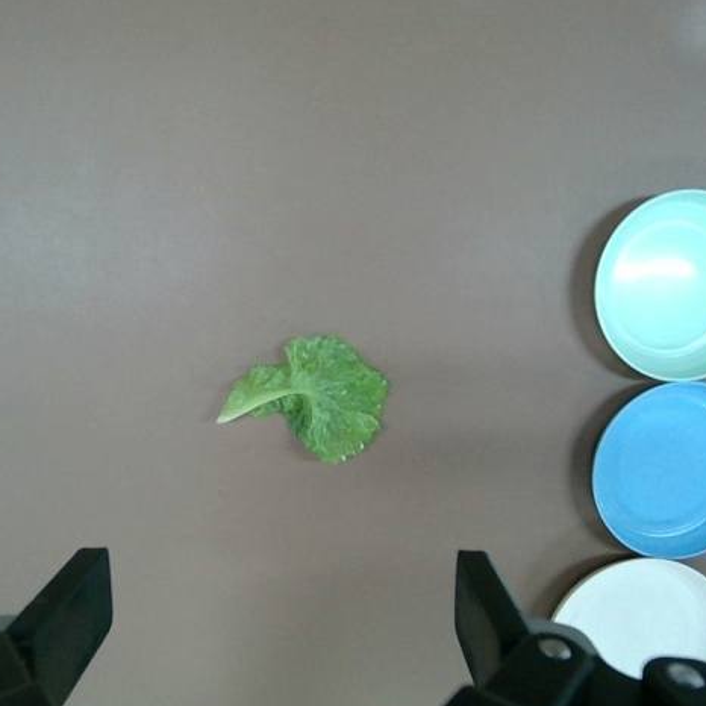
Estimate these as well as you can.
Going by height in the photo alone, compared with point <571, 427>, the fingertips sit lower.
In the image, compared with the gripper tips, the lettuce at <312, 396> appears higher.
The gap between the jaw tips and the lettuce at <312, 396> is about 43 centimetres.
